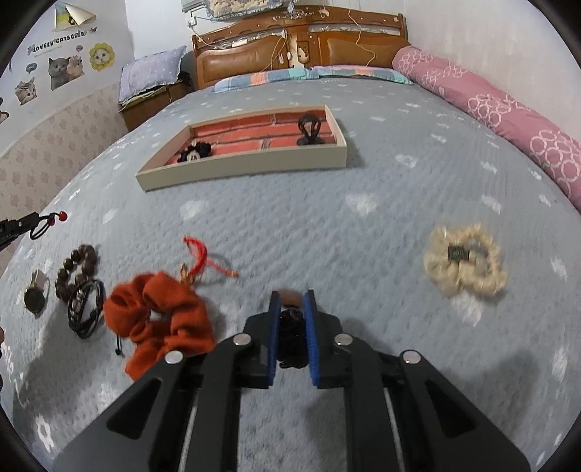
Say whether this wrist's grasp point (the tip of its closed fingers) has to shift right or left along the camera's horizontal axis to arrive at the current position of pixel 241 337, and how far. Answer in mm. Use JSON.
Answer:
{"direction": "left", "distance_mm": 19}

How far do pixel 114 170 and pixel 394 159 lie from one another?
656mm

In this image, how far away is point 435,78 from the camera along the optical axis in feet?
2.470

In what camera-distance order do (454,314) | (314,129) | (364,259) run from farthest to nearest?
1. (314,129)
2. (364,259)
3. (454,314)

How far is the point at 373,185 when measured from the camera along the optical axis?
0.251m

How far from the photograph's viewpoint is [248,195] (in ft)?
0.860

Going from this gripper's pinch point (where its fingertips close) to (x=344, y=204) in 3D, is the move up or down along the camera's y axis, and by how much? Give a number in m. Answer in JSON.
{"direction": "up", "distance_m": 0.073}

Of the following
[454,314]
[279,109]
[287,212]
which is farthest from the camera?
[279,109]

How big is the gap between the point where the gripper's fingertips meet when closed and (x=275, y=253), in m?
0.073

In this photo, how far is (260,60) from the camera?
131.1 centimetres

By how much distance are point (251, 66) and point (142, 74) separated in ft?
3.178

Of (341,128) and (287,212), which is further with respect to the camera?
(341,128)

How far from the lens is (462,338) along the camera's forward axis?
0.379 ft

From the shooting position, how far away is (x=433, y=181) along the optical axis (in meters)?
0.248

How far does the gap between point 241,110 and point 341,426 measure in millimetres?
776

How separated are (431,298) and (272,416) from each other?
14.1 centimetres

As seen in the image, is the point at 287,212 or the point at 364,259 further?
the point at 287,212

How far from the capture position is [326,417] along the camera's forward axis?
10.1cm

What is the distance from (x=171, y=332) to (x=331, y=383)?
0.124 metres

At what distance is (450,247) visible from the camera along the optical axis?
15.2cm

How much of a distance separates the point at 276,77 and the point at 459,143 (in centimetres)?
119.7

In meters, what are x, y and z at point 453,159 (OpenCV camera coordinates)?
(0.275, -0.133, 0.289)

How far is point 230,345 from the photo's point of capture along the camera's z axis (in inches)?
2.76

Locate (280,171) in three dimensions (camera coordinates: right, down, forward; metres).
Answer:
(-0.015, -0.090, 0.294)

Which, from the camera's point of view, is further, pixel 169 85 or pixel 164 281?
pixel 169 85

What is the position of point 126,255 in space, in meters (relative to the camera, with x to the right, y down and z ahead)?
(-0.198, 0.020, 0.214)

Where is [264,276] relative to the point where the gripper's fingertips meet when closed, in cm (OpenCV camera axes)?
(-2.4, -0.5, 5.2)
